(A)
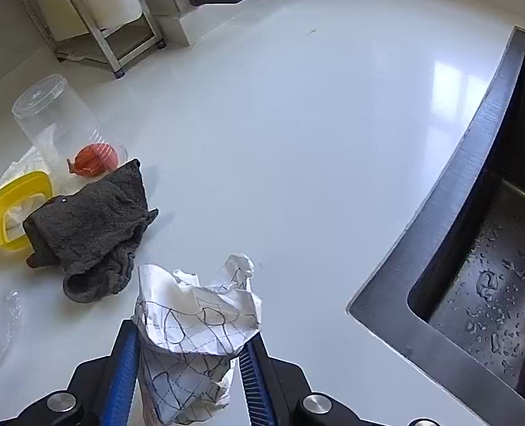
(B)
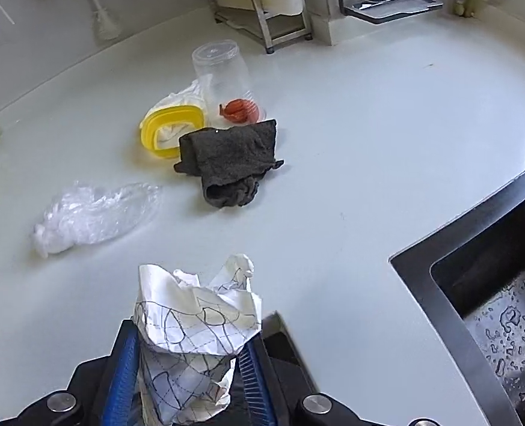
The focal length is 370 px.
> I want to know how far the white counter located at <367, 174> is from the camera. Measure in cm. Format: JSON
{"value_cm": 33}
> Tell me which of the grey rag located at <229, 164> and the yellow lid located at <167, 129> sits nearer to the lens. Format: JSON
{"value": "grey rag"}
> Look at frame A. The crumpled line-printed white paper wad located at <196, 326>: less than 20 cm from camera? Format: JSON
{"value": true}
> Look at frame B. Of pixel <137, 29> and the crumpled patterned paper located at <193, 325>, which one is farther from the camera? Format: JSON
{"value": "pixel <137, 29>"}
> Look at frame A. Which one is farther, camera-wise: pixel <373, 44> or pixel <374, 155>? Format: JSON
{"value": "pixel <373, 44>"}
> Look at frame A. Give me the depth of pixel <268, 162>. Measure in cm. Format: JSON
{"value_cm": 27}
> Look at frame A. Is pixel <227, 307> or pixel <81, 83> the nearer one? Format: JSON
{"value": "pixel <227, 307>"}
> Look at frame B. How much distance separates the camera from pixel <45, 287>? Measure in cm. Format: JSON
{"value_cm": 31}
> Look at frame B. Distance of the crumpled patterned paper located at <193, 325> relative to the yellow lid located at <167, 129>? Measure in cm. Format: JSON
{"value_cm": 36}
